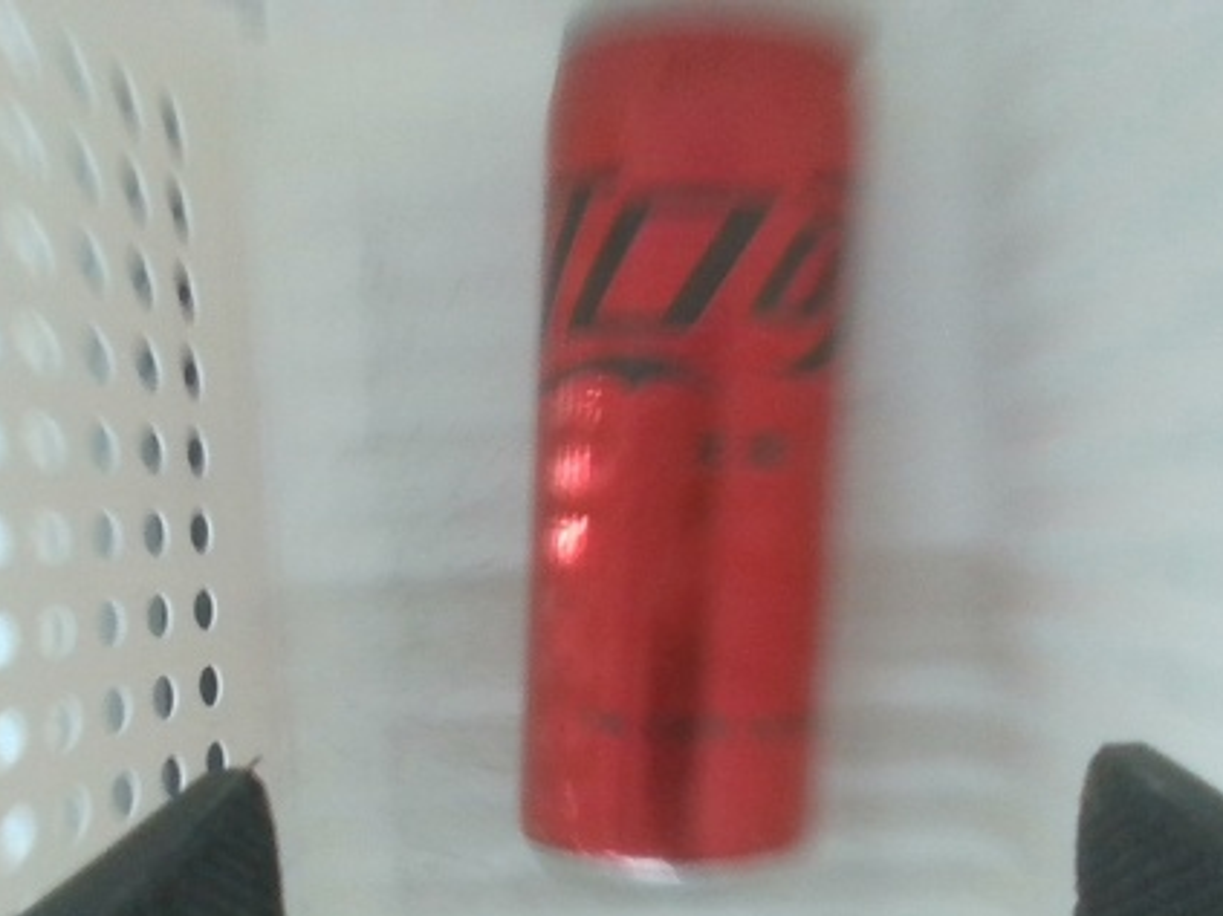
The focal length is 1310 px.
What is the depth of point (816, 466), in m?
0.220
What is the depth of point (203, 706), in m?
0.244
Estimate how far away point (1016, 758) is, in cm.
26.3
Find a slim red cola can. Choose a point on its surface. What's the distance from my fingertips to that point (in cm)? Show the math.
Where the fingertips would meet: at (675, 861), depth ≈ 11.9 cm
Slim red cola can: at (727, 596), depth ≈ 21.0 cm
Forward = object depth − fingertip depth = 21.0 − 11.9 = 9.1 cm
Right of the fingertips ≈ 1.1 cm
Down from the fingertips ≈ -1.9 cm
Distance = √(forward² + right² + down²) = √(9.1² + 1.1² + (-1.9)²) = 9.4 cm
